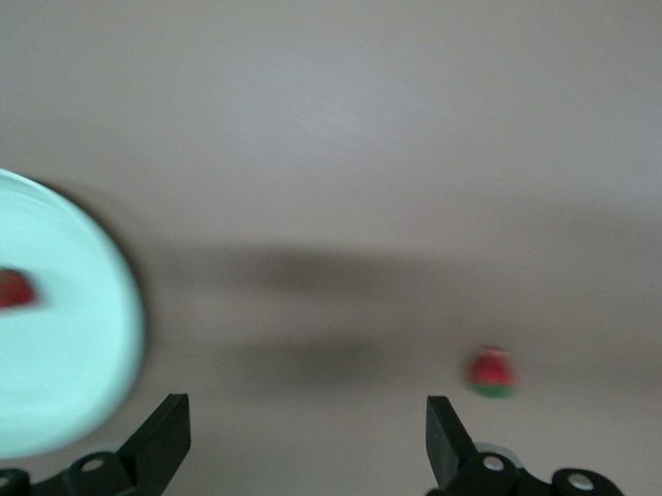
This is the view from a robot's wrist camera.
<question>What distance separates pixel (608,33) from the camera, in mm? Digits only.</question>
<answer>269</answer>
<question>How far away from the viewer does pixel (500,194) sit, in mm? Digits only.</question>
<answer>284</answer>
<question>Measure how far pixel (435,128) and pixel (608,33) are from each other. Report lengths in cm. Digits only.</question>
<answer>13.2</answer>
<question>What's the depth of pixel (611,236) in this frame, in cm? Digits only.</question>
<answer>29.3</answer>
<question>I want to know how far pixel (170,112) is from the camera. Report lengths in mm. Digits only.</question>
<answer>266</answer>
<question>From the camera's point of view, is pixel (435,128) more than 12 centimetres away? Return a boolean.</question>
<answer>true</answer>
